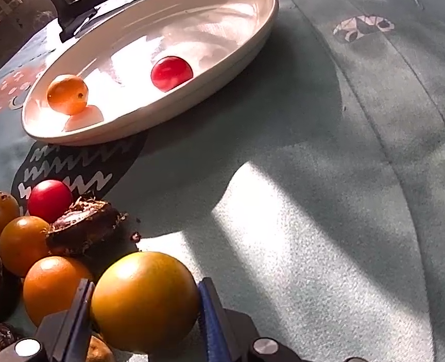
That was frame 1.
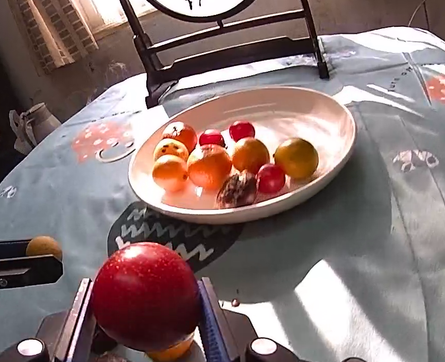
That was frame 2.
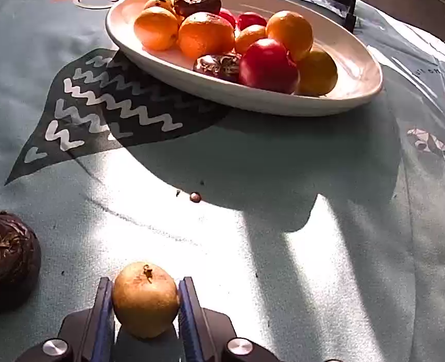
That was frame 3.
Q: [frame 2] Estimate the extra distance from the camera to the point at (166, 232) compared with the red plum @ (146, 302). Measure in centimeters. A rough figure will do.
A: 20cm
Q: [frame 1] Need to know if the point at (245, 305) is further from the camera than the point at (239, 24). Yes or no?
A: no
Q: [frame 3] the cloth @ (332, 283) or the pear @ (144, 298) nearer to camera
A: the pear
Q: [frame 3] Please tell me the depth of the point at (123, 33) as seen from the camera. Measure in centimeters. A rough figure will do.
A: 24cm
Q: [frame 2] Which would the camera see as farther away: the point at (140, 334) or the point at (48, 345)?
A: the point at (140, 334)
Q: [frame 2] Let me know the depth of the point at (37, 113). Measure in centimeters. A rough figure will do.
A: 104cm
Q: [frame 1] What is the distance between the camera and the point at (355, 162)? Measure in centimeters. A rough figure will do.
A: 14cm
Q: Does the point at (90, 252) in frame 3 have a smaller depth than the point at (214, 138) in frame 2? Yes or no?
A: yes
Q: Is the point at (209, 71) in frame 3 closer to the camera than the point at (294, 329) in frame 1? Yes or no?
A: no
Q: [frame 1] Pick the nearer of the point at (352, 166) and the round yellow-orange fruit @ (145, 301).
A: the round yellow-orange fruit @ (145, 301)
